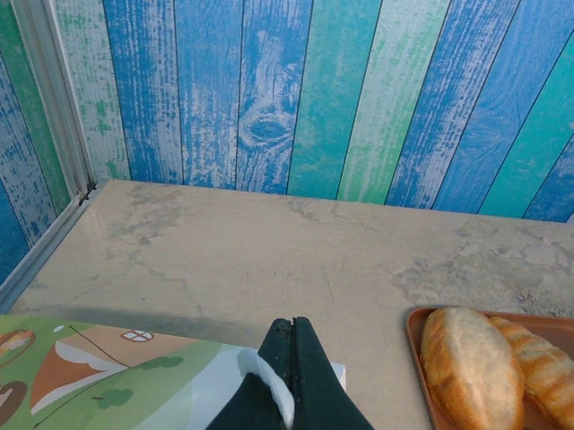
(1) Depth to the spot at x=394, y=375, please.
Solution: Roughly 38.0 centimeters from the viewpoint.
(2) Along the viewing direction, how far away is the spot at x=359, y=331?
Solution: Approximately 42.1 centimeters.
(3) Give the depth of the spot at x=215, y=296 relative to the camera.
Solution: I'd estimate 43.9 centimeters.
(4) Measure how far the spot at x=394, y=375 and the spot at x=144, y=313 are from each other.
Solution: Estimated: 29.1 centimeters.
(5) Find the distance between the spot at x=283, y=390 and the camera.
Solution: The camera is 6.1 centimeters from the spot at x=283, y=390.
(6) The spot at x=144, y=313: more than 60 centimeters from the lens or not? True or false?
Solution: False
